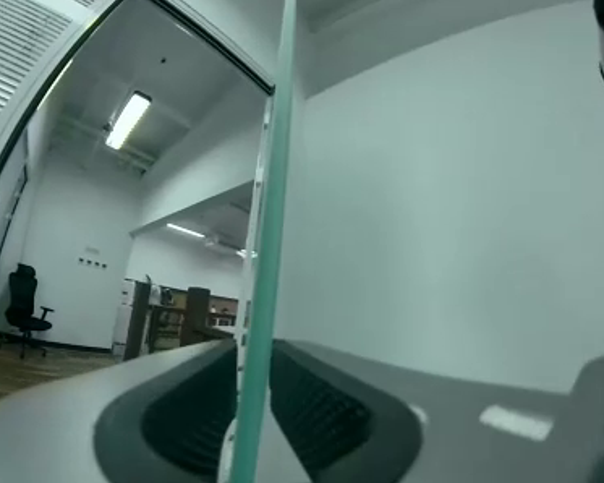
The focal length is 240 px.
Check whether the spot at (199, 128) lies at a greater depth than the spot at (131, 213). Answer: no
Depth to the spot at (214, 99), please. I need it in meters. Answer: 2.3 metres
At what distance from the camera does the long ceiling light @ (127, 120) appear? I need it in meters. Answer: 1.7 metres
Is the spot at (157, 130) less than 4 metres from the camera? Answer: yes
nearer the camera? the spot at (382, 268) or the spot at (33, 182) Answer: the spot at (382, 268)
The spot at (177, 46) — depth? I need it in meters. Answer: 1.7 metres
What distance is there between the spot at (131, 213) and the long ceiling light @ (127, 120)? I need it in meters. Answer: 1.7 metres
